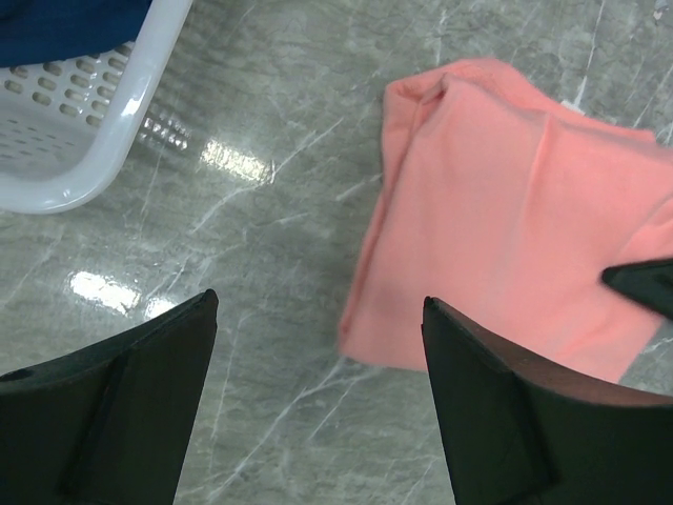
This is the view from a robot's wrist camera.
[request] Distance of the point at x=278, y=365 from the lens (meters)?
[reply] 0.305
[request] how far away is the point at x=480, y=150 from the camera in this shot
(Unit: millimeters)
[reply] 287
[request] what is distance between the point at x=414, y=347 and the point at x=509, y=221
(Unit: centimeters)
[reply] 11.6
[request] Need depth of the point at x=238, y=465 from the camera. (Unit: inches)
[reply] 12.1
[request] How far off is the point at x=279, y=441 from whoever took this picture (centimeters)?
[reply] 31.3
